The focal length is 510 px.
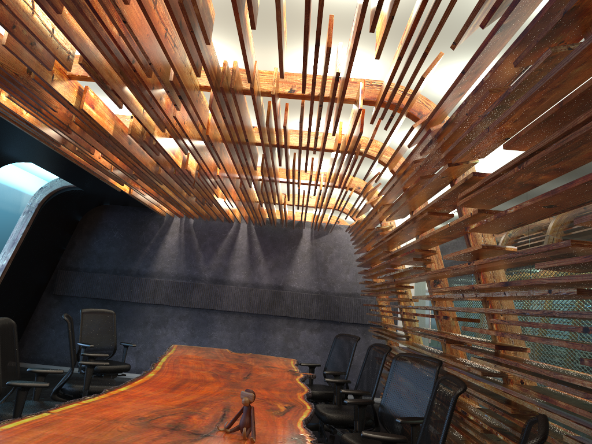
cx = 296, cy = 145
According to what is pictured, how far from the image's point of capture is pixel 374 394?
16.1ft

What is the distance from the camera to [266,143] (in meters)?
4.95

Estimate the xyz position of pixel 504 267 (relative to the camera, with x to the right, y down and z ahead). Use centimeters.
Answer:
(125, 72, 302)

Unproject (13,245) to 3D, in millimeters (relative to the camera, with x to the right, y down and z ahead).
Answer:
(-4548, 1608, 8148)

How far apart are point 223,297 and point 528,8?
331 inches

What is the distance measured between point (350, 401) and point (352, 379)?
17.3 ft

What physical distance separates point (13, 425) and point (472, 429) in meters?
3.05

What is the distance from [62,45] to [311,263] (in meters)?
7.27

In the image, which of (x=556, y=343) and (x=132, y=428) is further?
(x=132, y=428)

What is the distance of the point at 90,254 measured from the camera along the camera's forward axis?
9.74 metres

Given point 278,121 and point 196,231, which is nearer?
point 278,121

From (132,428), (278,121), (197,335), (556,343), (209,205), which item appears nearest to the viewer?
(556,343)

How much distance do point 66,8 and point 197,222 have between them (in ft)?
25.1

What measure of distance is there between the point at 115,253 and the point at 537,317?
25.1 feet

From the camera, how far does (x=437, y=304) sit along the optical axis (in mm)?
4760

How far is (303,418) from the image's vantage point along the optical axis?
3434mm

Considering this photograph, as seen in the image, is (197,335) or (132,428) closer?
(132,428)

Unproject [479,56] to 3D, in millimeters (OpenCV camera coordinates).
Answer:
(899, -436, 2483)

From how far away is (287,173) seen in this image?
5.58 meters

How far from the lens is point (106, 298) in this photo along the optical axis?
31.1 ft

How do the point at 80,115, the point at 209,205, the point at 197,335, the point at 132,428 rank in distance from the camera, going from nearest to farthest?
the point at 132,428 < the point at 80,115 < the point at 209,205 < the point at 197,335

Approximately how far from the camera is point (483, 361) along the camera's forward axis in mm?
3190

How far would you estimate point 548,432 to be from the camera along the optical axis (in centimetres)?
177
